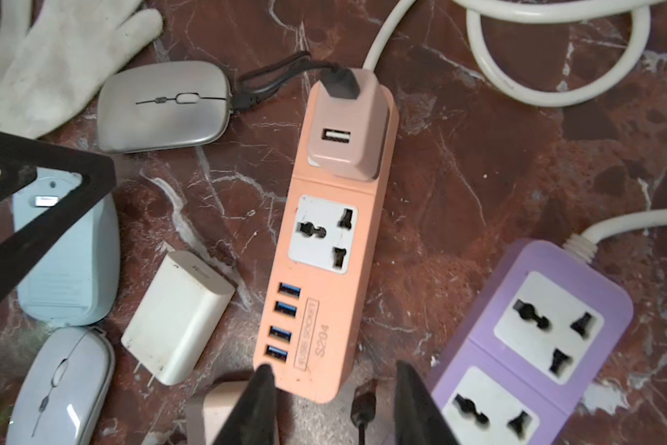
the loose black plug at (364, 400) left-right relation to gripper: right
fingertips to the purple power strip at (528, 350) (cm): 11
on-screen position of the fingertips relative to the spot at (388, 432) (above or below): above
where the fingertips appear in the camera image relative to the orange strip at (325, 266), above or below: below
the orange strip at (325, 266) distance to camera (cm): 19
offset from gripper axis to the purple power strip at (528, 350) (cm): right 9 and down 5
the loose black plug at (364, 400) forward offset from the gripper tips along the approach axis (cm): 6
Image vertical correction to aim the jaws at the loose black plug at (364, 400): down
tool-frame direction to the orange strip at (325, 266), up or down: down
